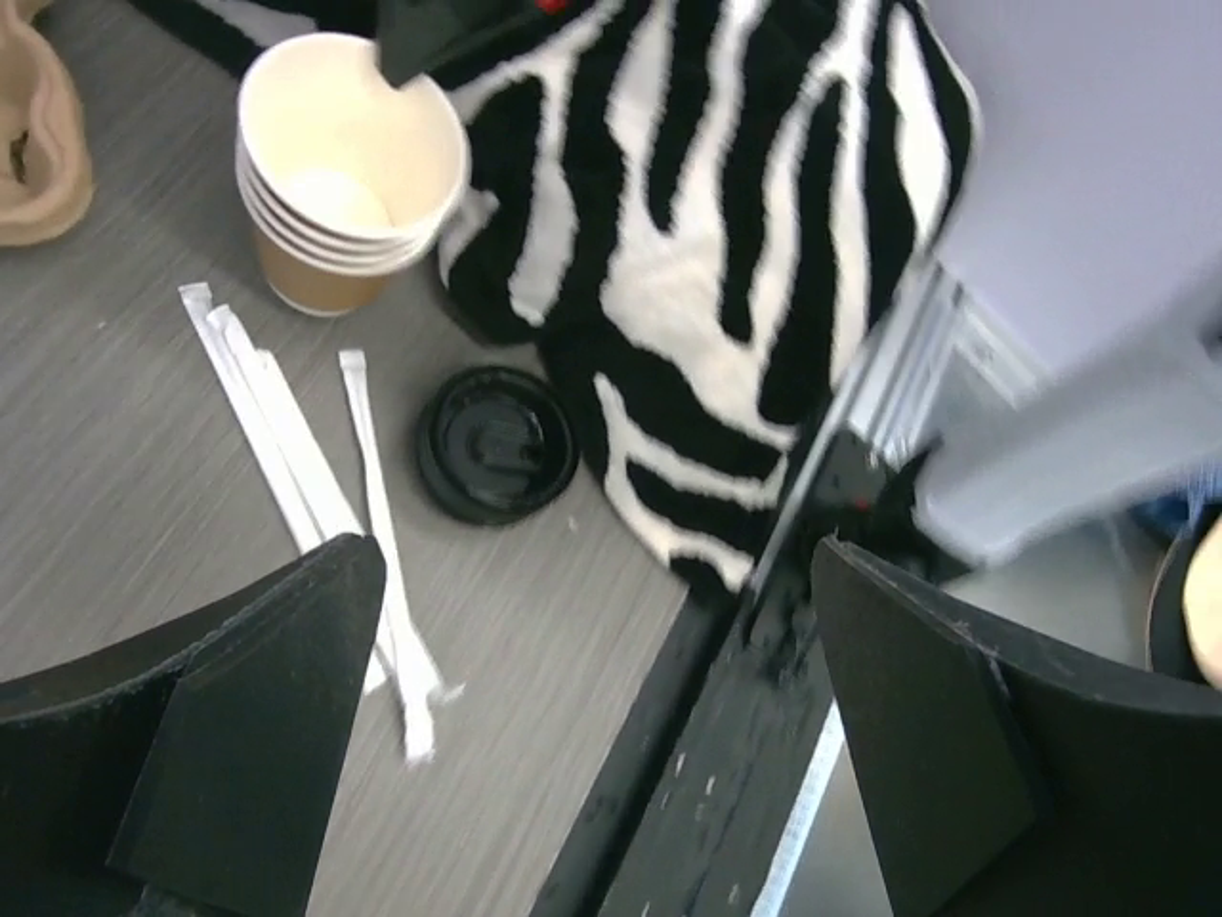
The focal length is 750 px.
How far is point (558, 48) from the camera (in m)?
0.366
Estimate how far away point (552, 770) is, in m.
0.453
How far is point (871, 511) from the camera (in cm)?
48.1
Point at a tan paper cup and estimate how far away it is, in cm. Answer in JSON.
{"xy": [363, 157], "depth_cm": 34.5}
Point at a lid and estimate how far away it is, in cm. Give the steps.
Position in the image: (493, 434)
Opposite edges: (458, 375), (527, 514)
Size in the image = √((527 − 458)² + (514 − 375)²) = 155 px
Actual size ≈ 8.6 cm
Distance from the camera = focal length × actual size ÷ size in the image = 750 × 8.6 ÷ 155 = 41.6 cm
